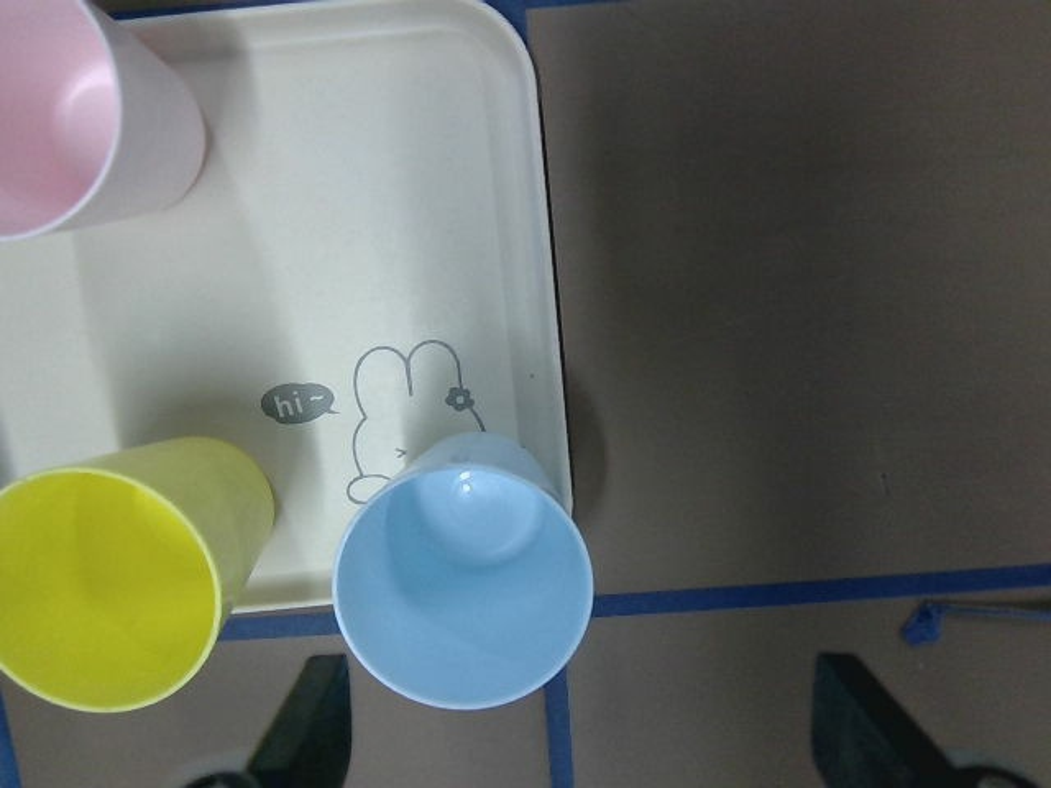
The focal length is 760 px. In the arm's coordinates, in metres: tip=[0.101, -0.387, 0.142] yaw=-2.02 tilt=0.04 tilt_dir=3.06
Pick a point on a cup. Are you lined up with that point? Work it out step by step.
Cup: pixel (462, 578)
Going straight down, the gripper lands at: (569, 553)
Gap right in the picture ≈ -0.038 m
Gap up in the picture ≈ -0.032 m
Picture right, in the arm's axes = (cos(yaw), sin(yaw)) = (cos(-2.02), sin(-2.02)) = (-0.434, -0.901)
Picture up, in the arm's axes = (-sin(yaw), cos(yaw)) = (0.901, -0.434)
Move = gap right * picture right + gap up * picture up = -0.038 * (-0.434, -0.901) + (-0.032) * (0.901, -0.434) = (-0.012, 0.048) m
New position = tip + move = (0.101, -0.387) + (-0.012, 0.048) = (0.089, -0.339) m
Distance to move = sqrt((-0.012)^2 + 0.048^2) = 0.049 m
Lined up (within 0.02 m)? 0.049 >= 0.02, so no
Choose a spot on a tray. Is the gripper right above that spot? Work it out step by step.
Tray: pixel (337, 307)
Going straight down, the gripper lands at: (569, 553)
Gap right in the picture ≈ -0.083 m
Gap up in the picture ≈ 0.072 m
Picture right, in the arm's axes = (cos(yaw), sin(yaw)) = (cos(-2.02), sin(-2.02)) = (-0.434, -0.901)
Picture up, in the arm's axes = (-sin(yaw), cos(yaw)) = (0.901, -0.434)
Move = gap right * picture right + gap up * picture up = -0.083 * (-0.434, -0.901) + 0.072 * (0.901, -0.434) = (0.101, 0.044) m
New position = tip + move = (0.101, -0.387) + (0.101, 0.044) = (0.202, -0.343) m
Distance to move = sqrt(0.101^2 + 0.044^2) = 0.110 m
Lined up (within 0.02 m)? 0.110 >= 0.02, so no
